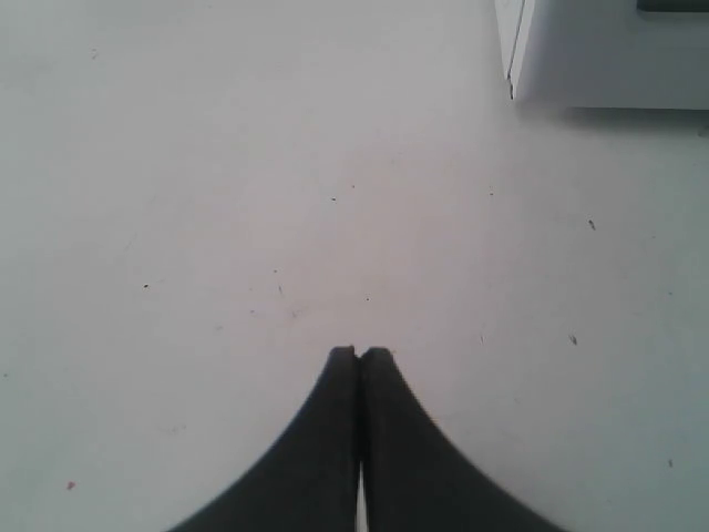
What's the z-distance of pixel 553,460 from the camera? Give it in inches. ~8.5 in
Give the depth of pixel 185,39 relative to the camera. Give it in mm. ~462 mm
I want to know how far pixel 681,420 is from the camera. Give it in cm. ~22.5 cm
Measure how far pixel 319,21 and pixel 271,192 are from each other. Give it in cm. ~22.0 cm
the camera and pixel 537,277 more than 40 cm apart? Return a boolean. False
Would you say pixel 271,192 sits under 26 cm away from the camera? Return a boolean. False
